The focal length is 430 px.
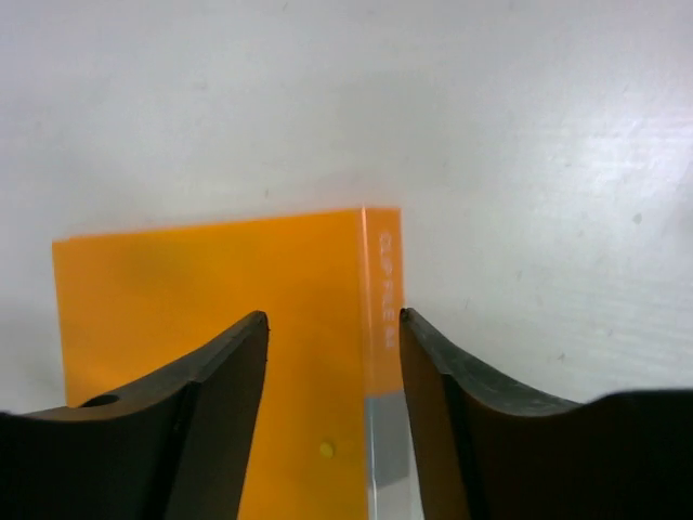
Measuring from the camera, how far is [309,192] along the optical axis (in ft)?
0.732

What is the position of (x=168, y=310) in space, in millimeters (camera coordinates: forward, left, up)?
(242, 102, -27)

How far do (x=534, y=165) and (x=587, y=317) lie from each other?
0.068 m

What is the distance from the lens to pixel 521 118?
7.26 inches

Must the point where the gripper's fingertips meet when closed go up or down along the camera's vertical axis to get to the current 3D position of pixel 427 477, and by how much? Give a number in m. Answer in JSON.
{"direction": "down", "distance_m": 0.031}

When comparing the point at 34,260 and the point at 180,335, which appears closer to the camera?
the point at 180,335

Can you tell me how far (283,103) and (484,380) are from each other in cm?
19.1

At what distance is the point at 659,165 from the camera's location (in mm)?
165

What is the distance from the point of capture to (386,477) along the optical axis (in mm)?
203

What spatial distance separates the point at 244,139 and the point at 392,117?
0.281ft

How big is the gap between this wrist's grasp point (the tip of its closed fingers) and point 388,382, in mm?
65

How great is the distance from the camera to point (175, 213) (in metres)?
0.257

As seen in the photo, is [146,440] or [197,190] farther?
[197,190]

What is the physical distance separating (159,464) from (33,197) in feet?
1.068

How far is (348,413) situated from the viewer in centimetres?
20.0

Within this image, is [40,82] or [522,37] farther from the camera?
[40,82]

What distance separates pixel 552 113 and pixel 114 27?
275 millimetres

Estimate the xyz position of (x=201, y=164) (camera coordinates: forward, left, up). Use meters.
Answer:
(0.249, 0.086, 0.058)

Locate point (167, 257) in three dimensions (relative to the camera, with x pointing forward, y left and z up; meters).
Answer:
(0.243, 0.103, 0.003)

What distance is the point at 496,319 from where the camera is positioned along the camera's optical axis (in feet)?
0.619

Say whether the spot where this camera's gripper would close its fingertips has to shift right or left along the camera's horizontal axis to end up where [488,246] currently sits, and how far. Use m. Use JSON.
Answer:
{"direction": "right", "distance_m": 0.067}

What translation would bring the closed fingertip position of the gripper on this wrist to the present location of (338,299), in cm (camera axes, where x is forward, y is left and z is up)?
(5.0, 0.0, 0.2)

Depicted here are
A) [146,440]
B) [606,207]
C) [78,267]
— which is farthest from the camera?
[78,267]

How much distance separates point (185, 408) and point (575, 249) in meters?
0.163

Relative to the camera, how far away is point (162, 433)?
0.066 meters

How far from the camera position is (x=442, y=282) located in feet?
0.648

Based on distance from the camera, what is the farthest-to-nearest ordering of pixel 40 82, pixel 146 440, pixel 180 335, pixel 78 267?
pixel 40 82, pixel 78 267, pixel 180 335, pixel 146 440
